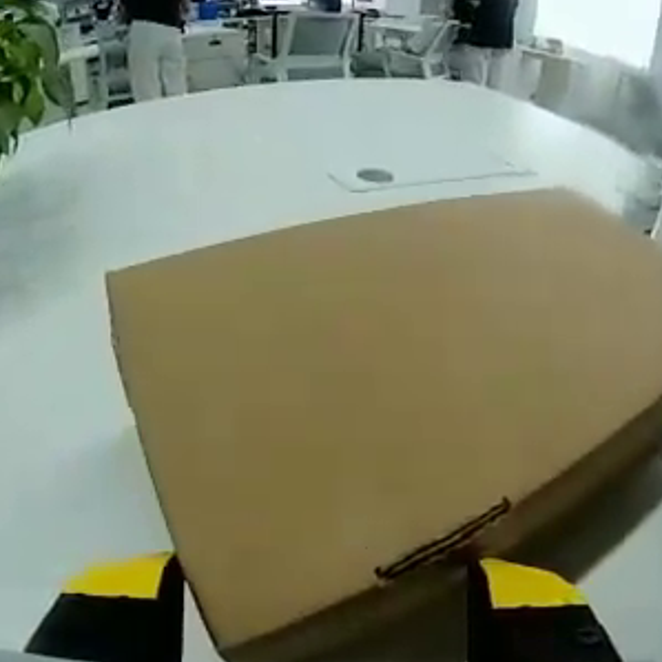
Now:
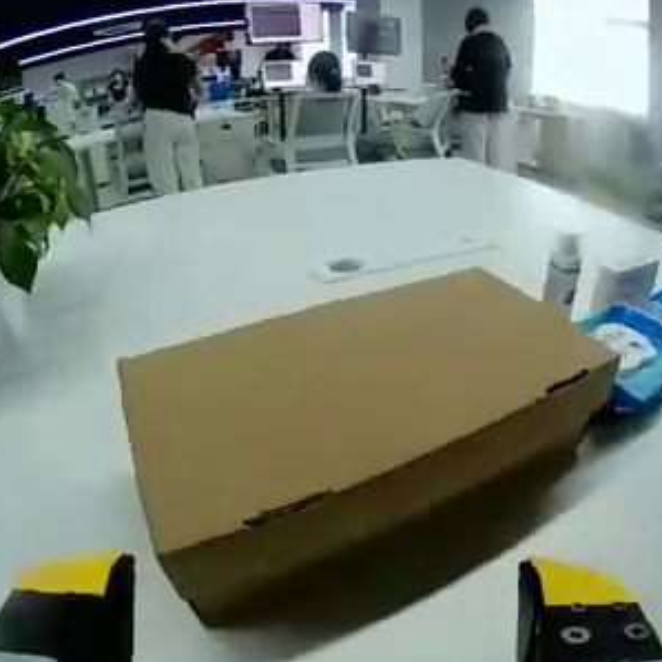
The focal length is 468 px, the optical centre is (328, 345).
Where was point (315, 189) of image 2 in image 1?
[315, 99]
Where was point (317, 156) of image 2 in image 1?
[310, 74]
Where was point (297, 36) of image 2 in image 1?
out of view
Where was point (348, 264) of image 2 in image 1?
[377, 174]
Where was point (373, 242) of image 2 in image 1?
[393, 155]
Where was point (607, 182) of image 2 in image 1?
[610, 129]
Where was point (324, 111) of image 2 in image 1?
[321, 31]
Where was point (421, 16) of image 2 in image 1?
out of view
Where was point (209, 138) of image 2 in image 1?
[197, 54]
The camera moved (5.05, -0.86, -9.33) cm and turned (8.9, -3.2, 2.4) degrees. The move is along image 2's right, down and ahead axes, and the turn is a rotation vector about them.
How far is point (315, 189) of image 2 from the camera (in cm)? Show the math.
Match in image 1: (315, 99)
Lens distortion: too large to triangulate
Depth ≈ 95.3 cm
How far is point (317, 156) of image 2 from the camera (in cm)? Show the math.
Match in image 1: (310, 74)
Lens distortion: too large to triangulate
Depth ≈ 271.9 cm
